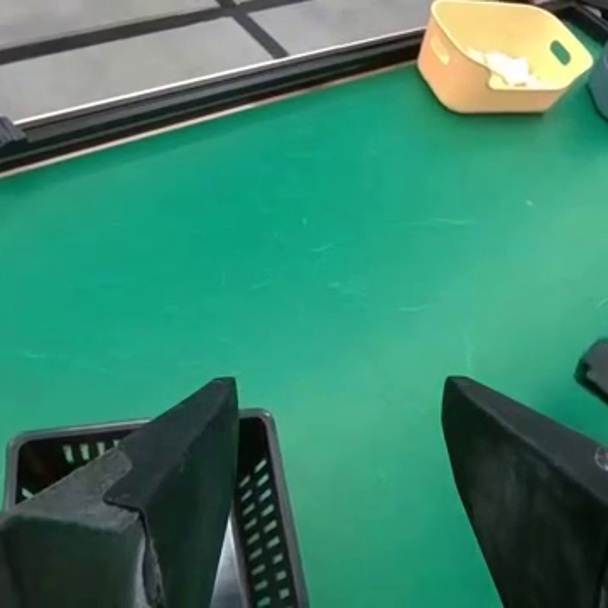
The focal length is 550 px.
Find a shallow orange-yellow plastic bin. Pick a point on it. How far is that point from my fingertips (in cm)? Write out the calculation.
Where the fingertips would meet: pixel (341, 404), depth ~ 11.0 cm
Shallow orange-yellow plastic bin: pixel (515, 31), depth ~ 57.7 cm
Ahead = object depth - fingertip depth = 57.7 - 11.0 = 46.7 cm
Right of the fingertips ~ 23.0 cm
Down from the fingertips ~ -31.4 cm
Distance = sqrt(ahead**2 + right**2 + down**2) = sqrt(46.7**2 + 23.0**2 + (-31.4)**2) = 60.8 cm
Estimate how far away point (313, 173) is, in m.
0.44
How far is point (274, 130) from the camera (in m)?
0.46
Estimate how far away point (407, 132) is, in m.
0.50
